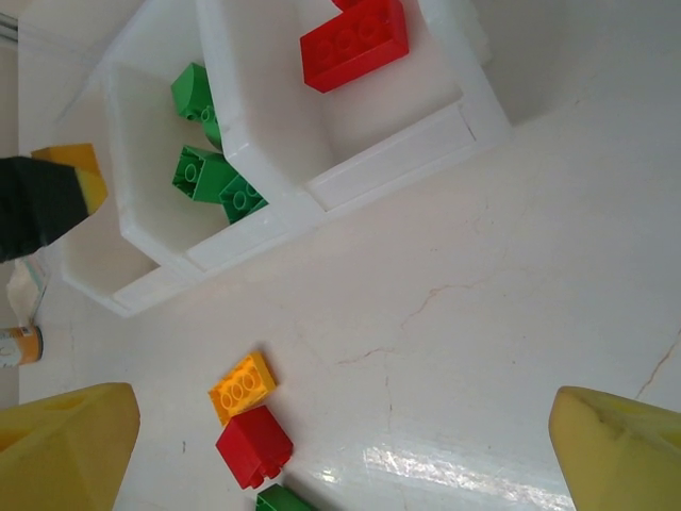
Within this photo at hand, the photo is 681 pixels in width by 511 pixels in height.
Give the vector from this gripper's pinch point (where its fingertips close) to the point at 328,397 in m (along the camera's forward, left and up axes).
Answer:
(0.186, 0.008, -0.062)

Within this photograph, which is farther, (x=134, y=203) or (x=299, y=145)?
(x=134, y=203)

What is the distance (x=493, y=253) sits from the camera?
21.7 cm

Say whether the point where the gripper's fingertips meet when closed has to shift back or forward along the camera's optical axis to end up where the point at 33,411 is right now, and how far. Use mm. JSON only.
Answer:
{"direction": "back", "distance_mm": 18}

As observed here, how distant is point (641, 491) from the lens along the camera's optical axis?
0.07m

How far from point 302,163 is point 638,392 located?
0.645ft

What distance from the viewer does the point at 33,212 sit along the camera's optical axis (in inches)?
10.85

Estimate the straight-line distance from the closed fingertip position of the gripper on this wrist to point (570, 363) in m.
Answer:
0.15

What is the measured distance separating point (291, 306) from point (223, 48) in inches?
6.67

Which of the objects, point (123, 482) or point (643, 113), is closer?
point (643, 113)

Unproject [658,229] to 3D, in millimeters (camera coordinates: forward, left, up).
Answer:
(175, -136, 11)

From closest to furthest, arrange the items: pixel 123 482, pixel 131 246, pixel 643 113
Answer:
pixel 643 113 < pixel 131 246 < pixel 123 482

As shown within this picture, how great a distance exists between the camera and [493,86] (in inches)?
8.57

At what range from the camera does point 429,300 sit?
237 millimetres

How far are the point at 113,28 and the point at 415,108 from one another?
1.377 ft

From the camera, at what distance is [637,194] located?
18.0 cm

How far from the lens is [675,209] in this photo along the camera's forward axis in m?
0.17

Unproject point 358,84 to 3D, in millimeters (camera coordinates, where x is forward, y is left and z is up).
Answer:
(266, -13, 109)

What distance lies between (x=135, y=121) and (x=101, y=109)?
2.68 inches

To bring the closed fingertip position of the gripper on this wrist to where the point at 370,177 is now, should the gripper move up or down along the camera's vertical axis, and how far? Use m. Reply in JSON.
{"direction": "up", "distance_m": 0.074}

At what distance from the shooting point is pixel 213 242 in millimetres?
284

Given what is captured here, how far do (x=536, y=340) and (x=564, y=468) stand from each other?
12.4cm

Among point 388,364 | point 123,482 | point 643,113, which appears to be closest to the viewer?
point 643,113

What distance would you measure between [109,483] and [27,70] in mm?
783

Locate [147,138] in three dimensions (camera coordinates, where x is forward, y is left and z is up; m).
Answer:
(0.310, 0.142, 0.087)

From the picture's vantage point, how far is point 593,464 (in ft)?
0.26
